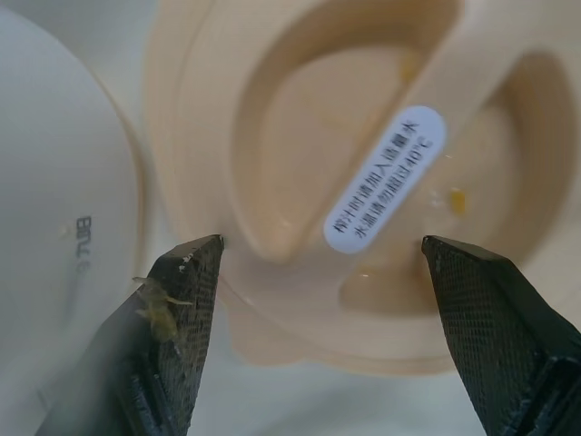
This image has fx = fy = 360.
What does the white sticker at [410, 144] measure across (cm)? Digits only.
1.3
